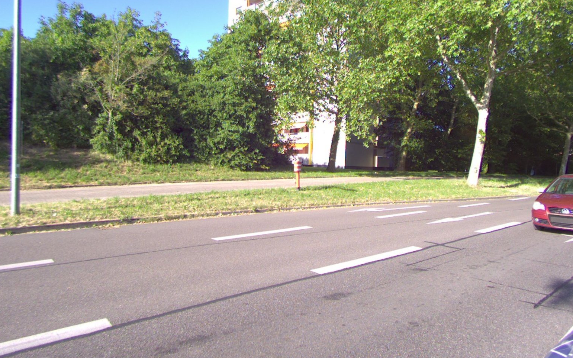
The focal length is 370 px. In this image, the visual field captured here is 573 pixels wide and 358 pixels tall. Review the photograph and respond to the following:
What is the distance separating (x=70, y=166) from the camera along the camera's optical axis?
16667 mm

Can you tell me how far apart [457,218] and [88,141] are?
17.6 meters

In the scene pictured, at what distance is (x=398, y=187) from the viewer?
1908 cm

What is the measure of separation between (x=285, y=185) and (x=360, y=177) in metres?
7.33

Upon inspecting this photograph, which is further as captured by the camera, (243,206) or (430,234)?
(243,206)

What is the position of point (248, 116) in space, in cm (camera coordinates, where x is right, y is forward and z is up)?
(-239, 2281, 378)

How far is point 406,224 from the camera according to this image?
33.8 feet

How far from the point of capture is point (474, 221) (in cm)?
1122

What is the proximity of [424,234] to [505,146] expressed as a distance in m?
48.4

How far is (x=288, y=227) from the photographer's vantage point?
926 cm

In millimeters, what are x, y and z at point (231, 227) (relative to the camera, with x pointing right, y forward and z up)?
(-1366, 9085, -1151)

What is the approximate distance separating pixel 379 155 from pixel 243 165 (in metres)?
31.8

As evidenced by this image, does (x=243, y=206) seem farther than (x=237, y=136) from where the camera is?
No

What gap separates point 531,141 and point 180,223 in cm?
5278

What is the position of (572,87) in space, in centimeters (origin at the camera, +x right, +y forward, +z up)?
(2295, 3078, 706)

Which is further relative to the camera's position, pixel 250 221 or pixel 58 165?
pixel 58 165

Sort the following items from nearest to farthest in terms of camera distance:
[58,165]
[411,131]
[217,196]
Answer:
[217,196], [58,165], [411,131]

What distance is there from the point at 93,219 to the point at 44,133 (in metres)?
11.6

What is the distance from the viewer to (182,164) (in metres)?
20.3

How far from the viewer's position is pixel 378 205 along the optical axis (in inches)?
583

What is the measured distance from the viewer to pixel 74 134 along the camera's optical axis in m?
18.6

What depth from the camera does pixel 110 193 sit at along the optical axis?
13.0 metres

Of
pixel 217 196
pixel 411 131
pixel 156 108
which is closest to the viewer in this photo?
pixel 217 196
